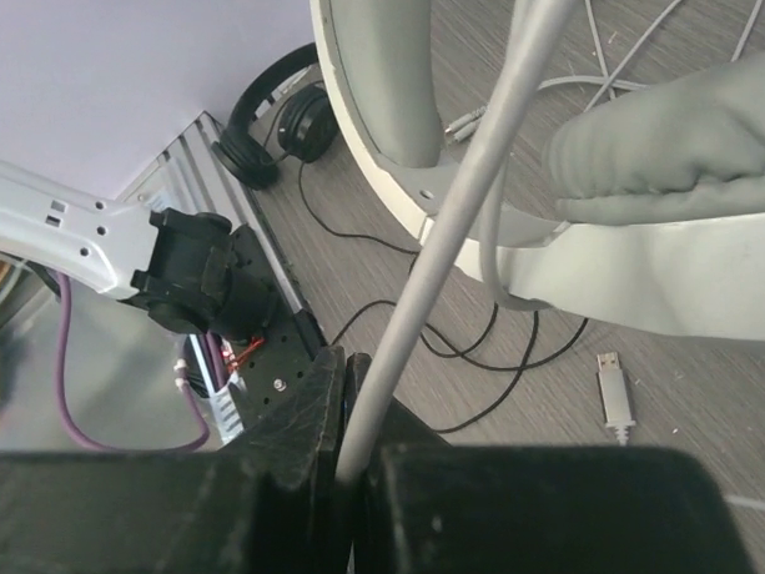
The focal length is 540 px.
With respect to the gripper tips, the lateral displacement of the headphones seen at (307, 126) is 4cm to the left.
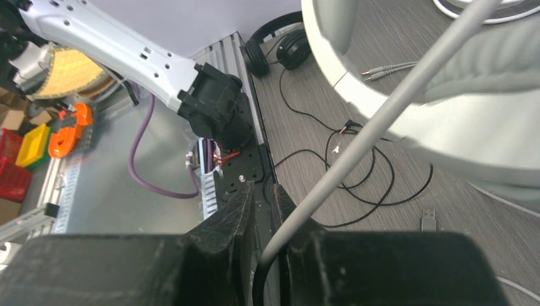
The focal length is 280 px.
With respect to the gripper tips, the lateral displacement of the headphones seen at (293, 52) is 5cm to the right.
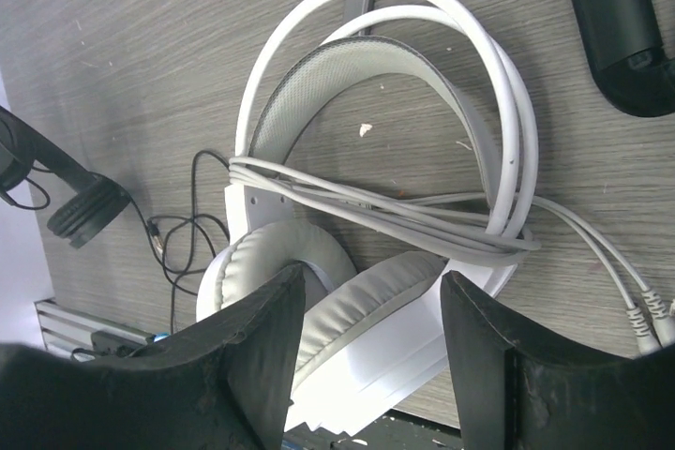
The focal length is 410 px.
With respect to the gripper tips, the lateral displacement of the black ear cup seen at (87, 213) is 25cm to the left.
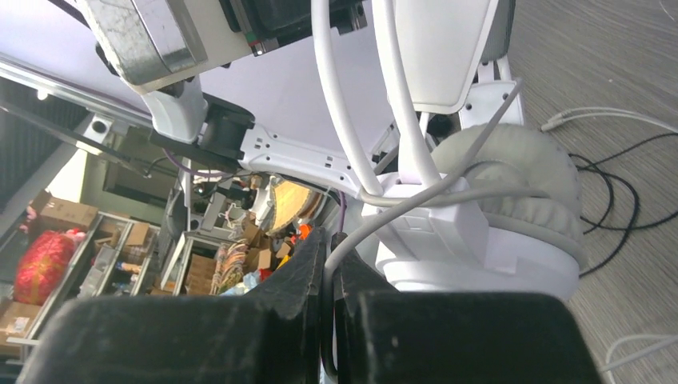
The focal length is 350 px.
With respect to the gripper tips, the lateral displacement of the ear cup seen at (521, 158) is 11cm to the right.
